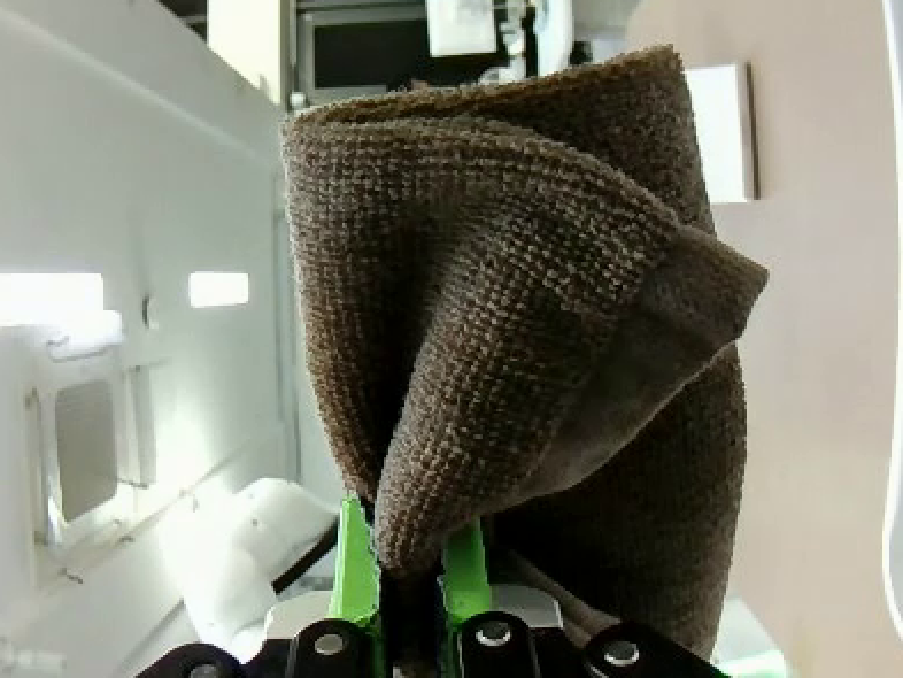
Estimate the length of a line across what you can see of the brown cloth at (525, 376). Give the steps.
Actual size ≈ 6.6 cm
Edges: (321, 412), (731, 341)
Size in pixels = √((731 − 321)² + (412 − 341)²) = 416 px
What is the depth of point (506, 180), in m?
0.113
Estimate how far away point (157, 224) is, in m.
3.983
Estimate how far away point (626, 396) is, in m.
0.119
